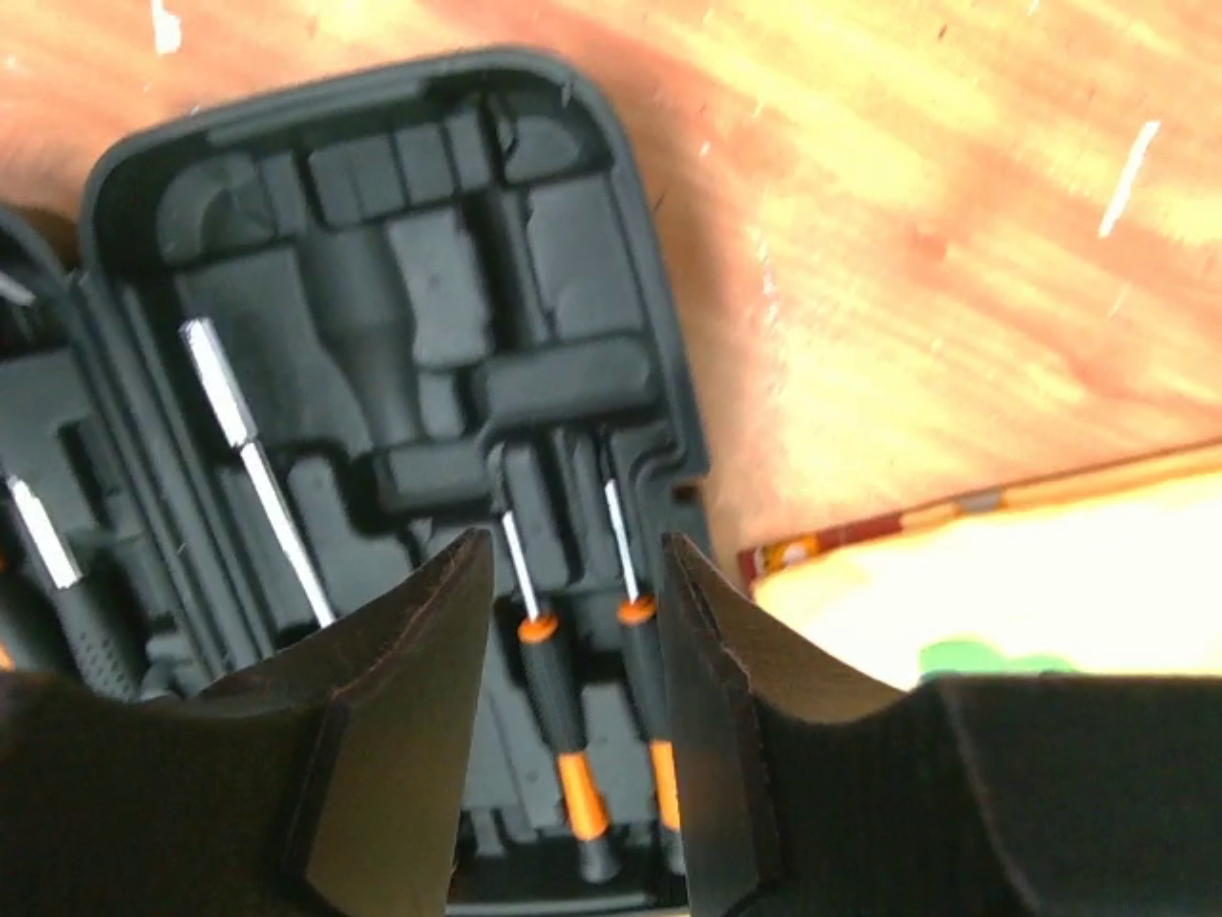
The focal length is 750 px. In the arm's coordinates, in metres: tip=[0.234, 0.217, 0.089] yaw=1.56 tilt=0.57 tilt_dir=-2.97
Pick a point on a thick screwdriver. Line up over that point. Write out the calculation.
Thick screwdriver: at (545, 654)
Going straight down, the gripper lands at: (602, 470)
Gap right in the picture ≈ -0.016 m
Gap up in the picture ≈ -0.057 m
Picture right, in the arm's axes = (cos(yaw), sin(yaw)) = (cos(1.56), sin(1.56)) = (0.011, 1.000)
Picture up, in the arm's axes = (-sin(yaw), cos(yaw)) = (-1.000, 0.011)
Move = gap right * picture right + gap up * picture up = -0.016 * (0.011, 1.000) + (-0.057) * (-1.000, 0.011) = (0.057, -0.017) m
New position = tip + move = (0.234, 0.217) + (0.057, -0.017) = (0.291, 0.200) m
Distance to move = sqrt(0.057^2 + (-0.017)^2) = 0.059 m
Lined up to begin with (within 0.02 m)? 0.059 >= 0.02, so no
